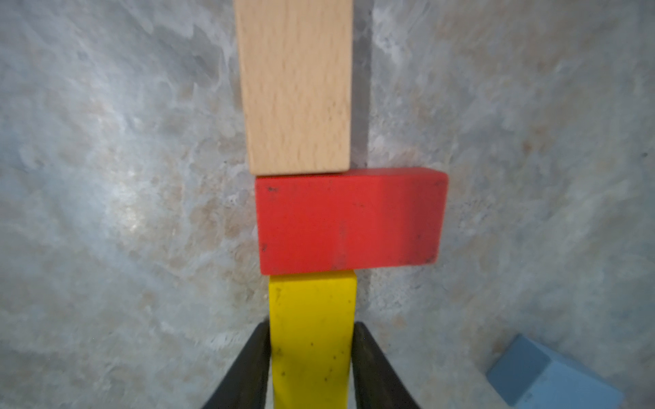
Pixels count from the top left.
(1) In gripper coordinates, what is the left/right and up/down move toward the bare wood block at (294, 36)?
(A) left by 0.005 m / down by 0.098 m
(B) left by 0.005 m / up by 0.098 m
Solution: B
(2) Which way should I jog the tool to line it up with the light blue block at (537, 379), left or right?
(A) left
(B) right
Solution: B
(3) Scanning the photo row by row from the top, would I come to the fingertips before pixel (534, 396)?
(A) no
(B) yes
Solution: B
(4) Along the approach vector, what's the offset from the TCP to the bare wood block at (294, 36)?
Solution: 0.008 m
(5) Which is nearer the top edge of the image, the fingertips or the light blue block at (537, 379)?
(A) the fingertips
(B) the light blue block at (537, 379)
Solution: A
